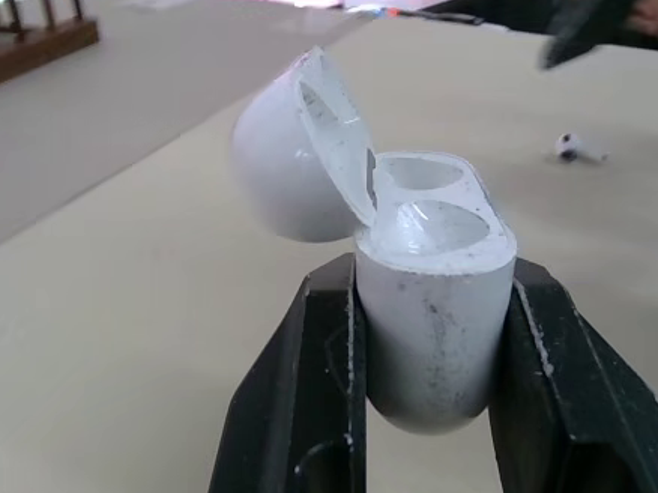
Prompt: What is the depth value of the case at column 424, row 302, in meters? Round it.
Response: around 0.07 m

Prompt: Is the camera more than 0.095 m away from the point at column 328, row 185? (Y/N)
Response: N

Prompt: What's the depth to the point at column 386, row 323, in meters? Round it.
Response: around 0.07 m

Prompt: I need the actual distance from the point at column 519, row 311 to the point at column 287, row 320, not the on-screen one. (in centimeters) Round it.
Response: around 3 cm

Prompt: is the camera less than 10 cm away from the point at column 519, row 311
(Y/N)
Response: Y

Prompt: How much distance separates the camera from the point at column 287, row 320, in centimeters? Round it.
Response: around 8 cm

